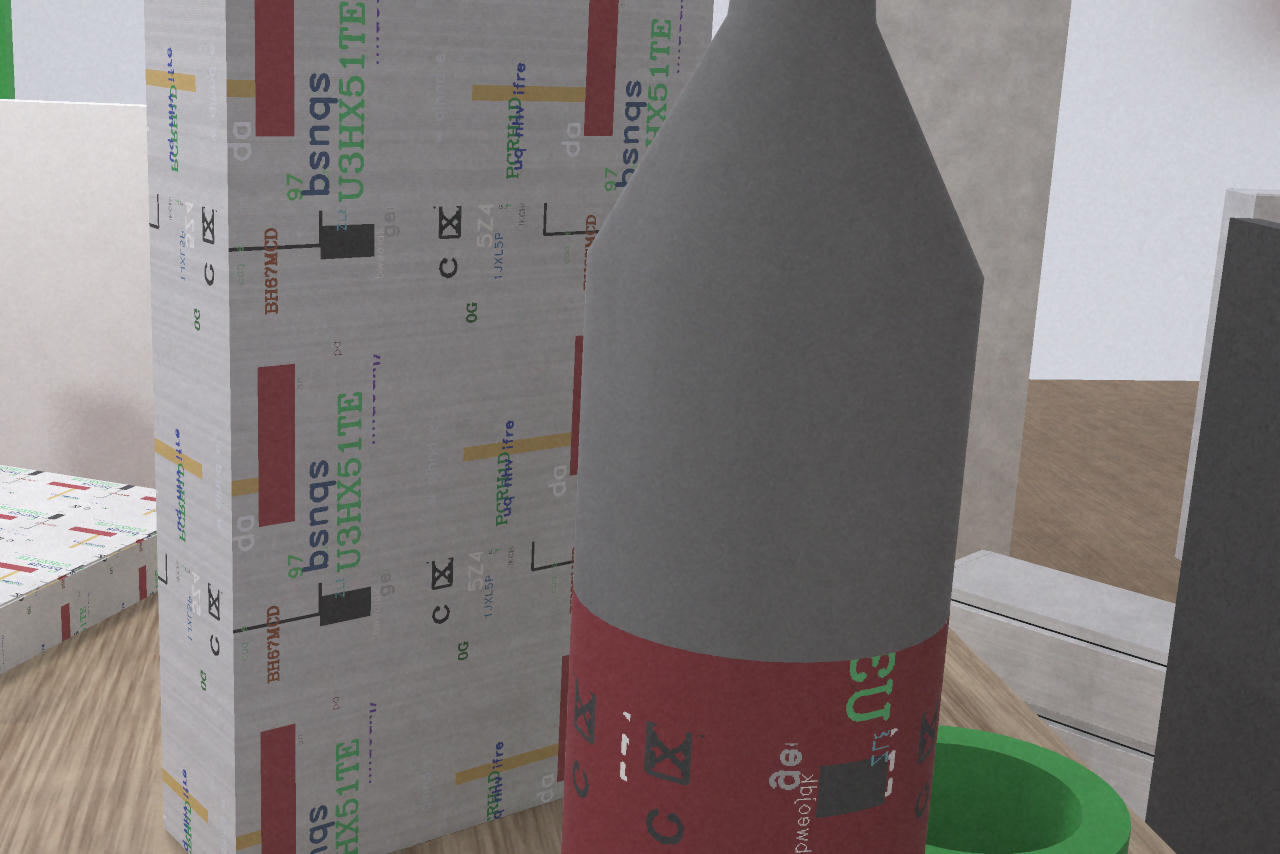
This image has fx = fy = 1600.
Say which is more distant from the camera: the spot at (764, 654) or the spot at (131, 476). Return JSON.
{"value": "spot at (131, 476)"}

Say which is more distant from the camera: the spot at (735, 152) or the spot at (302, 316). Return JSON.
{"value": "spot at (302, 316)"}

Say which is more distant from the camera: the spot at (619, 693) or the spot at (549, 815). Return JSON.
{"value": "spot at (549, 815)"}

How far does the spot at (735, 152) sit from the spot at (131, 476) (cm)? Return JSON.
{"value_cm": 98.3}

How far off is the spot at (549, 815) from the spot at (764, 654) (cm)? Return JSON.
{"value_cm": 27.6}

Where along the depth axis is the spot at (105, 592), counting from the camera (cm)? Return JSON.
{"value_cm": 74.5}

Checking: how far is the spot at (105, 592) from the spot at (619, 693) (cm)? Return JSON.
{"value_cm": 46.6}

